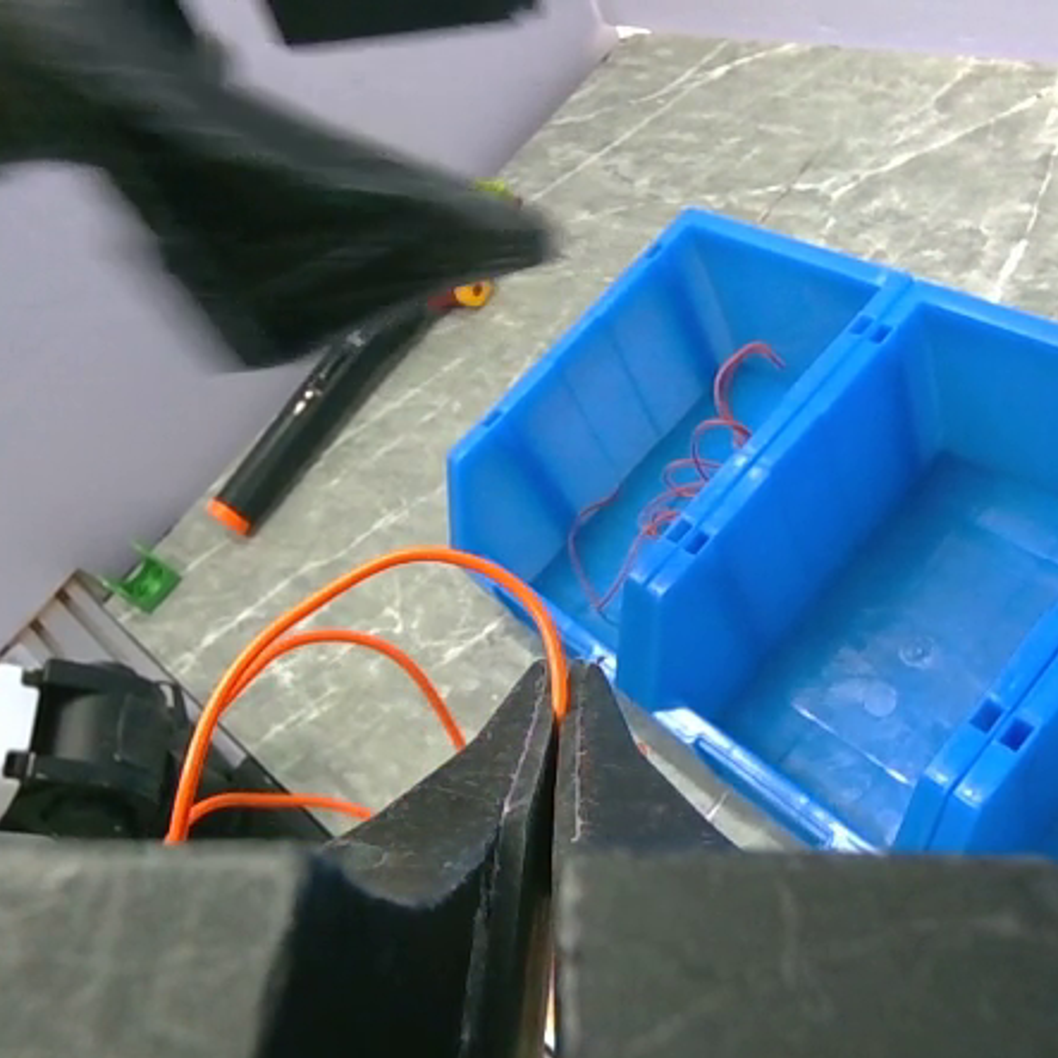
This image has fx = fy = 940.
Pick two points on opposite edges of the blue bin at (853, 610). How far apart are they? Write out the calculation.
Real span ≈ 24.3 cm
Edge pixels: (728, 777), (1057, 325)
Span in pixels = √((1057 - 728)² + (777 - 325)²) = 559 px
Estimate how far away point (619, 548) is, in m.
0.57
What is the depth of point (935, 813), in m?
0.33
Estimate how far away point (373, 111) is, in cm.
77.7
